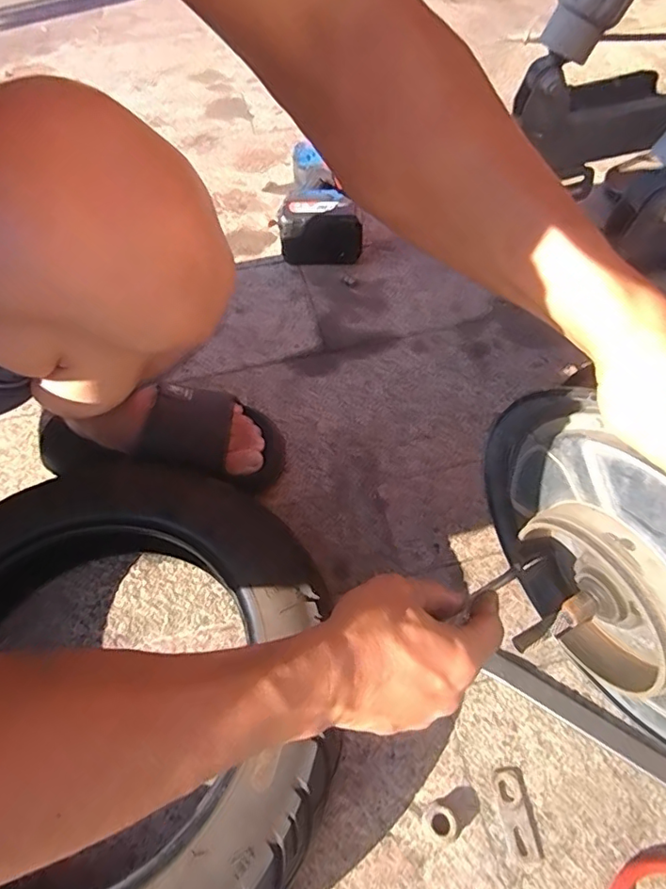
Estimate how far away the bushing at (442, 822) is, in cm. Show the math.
Edge pixels: (435, 801), (435, 841)
Actual size ≈ 2.8 cm
Apparent size = 841 - 801 = 40 px
Focal length ≈ 540 px
Distance from the camera = focal length · actual size / apparent size = 540 · 2.8 / 40 = 37.8 cm
